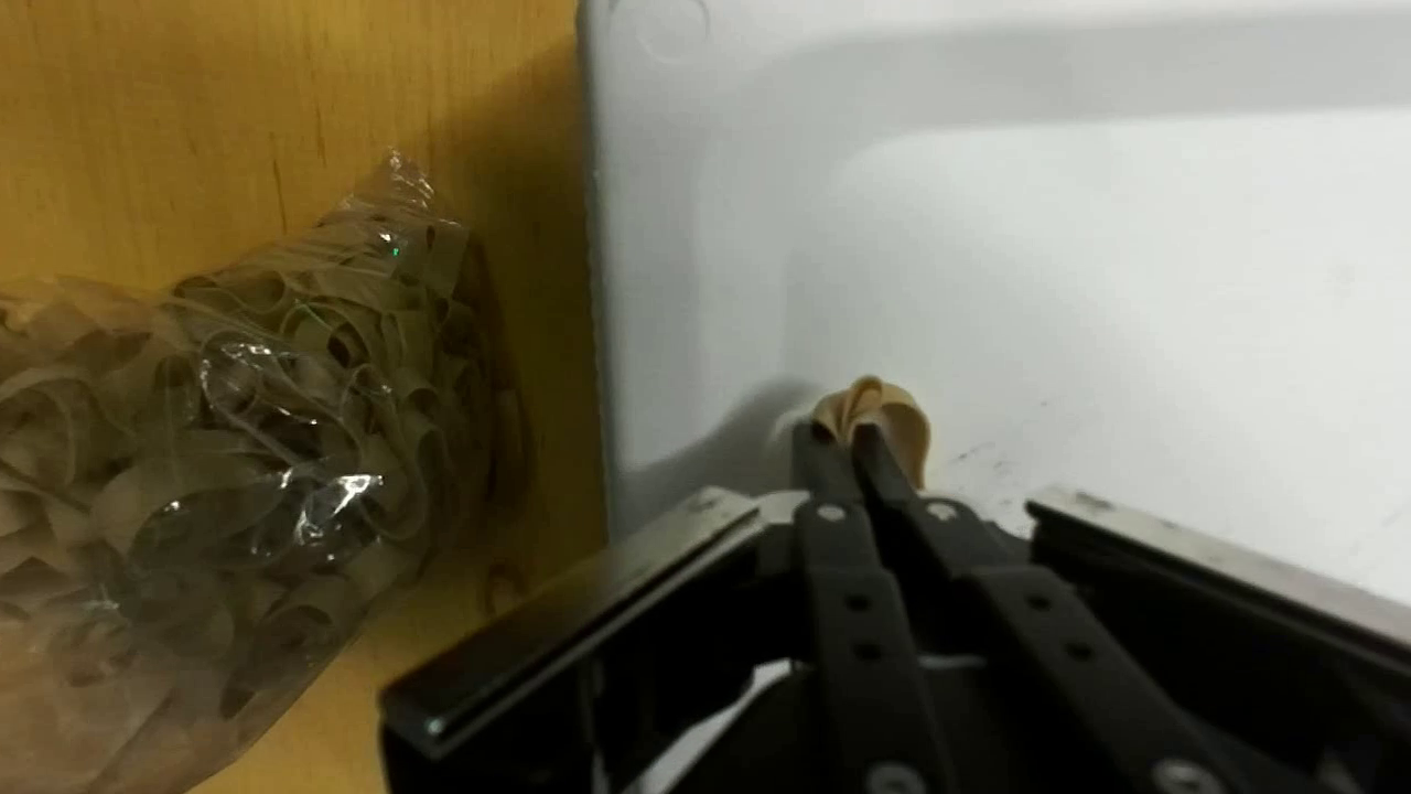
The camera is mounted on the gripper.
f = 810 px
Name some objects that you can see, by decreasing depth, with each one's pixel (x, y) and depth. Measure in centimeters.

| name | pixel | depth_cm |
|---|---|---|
| clear plastic bag | [209, 483] | 20.0 |
| white plastic tray | [1154, 257] | 17.7 |

